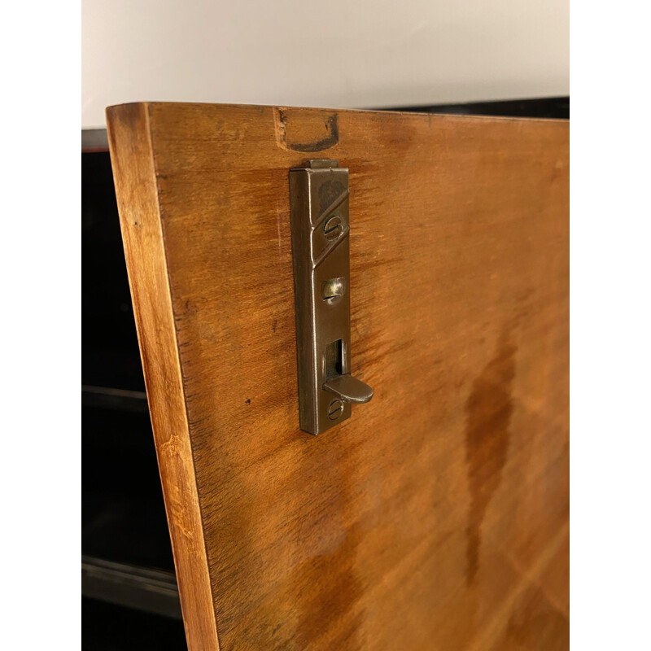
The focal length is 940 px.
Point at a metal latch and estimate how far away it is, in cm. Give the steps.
Pixel: (321, 294)
Opposite edges: (316, 160), (326, 429)
Size in pixels = sqrt((326 - 316)^2 + (429 - 160)^2) = 269 px
True size: about 7.3 cm
Depth = focal length * true size / size in pixels = 940 * 7.3 / 269 = 25.5 cm
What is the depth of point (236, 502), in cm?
24.7
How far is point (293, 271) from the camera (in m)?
0.252
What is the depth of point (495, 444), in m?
0.357
